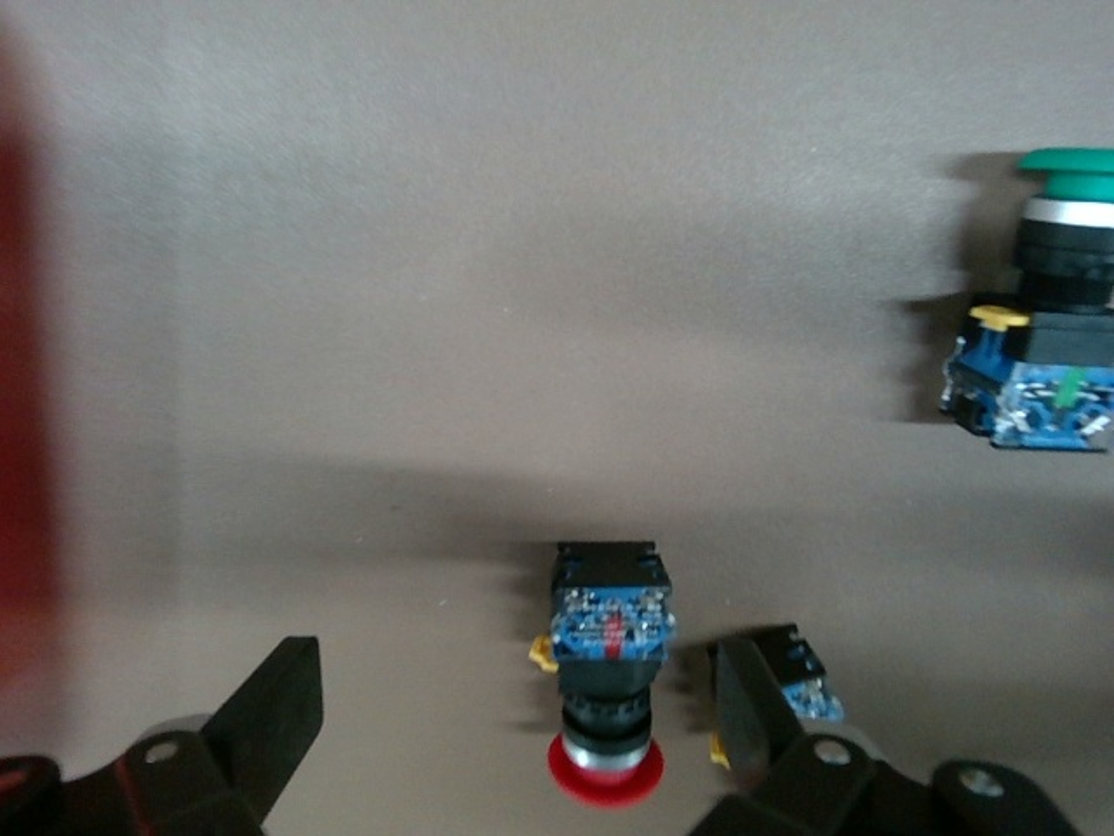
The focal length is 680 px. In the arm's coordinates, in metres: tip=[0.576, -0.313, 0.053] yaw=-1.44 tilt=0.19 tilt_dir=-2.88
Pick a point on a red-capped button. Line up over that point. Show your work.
Red-capped button: at (606, 688)
Where the gripper would land: (526, 563)
Offset right in the picture ≈ 0.023 m
Offset up in the picture ≈ -0.029 m
Picture right, in the arm's axes = (cos(yaw), sin(yaw)) = (cos(-1.44), sin(-1.44)) = (0.130, -0.991)
Picture up, in the arm's axes = (-sin(yaw), cos(yaw)) = (0.991, 0.130)
Move = offset right * picture right + offset up * picture up = 0.023 * (0.130, -0.991) + (-0.029) * (0.991, 0.130) = (-0.026, -0.027) m
Goal = tip + move = (0.576, -0.313) + (-0.026, -0.027) = (0.550, -0.340) m
Distance to move = sqrt((-0.026)^2 + (-0.027)^2) = 0.037 m
Already lined up (within 0.02 m)? 0.037 >= 0.02, so no
